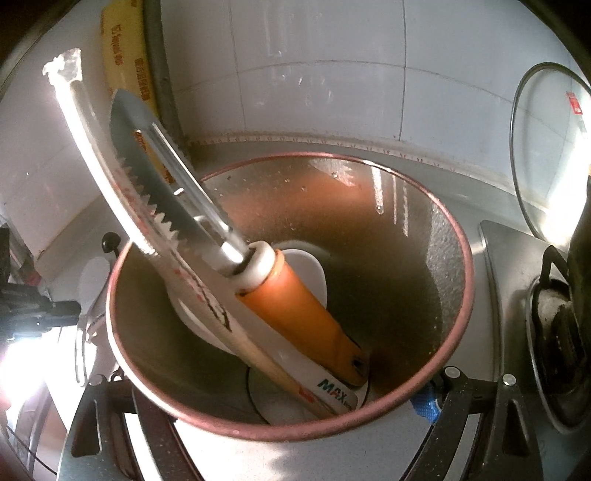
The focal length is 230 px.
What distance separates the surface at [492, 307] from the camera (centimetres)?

16.2 centimetres

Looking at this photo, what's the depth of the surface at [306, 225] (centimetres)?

13.9 centimetres

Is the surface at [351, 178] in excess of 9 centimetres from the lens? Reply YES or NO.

YES

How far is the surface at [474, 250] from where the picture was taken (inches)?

8.4 inches

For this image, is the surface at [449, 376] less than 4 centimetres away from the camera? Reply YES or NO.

NO

